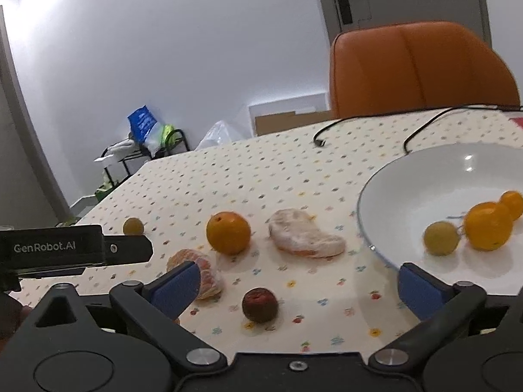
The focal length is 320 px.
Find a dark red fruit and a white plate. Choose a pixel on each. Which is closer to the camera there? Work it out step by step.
Dark red fruit: pixel (260, 304), depth ≈ 20.8 cm
White plate: pixel (435, 166), depth ≈ 29.8 cm
Comparison: 20.8 < 29.8
Answer: dark red fruit
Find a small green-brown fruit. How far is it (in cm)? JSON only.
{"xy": [133, 225], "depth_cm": 35.1}
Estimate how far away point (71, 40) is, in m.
1.706
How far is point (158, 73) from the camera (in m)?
1.766
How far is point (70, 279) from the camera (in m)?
0.302
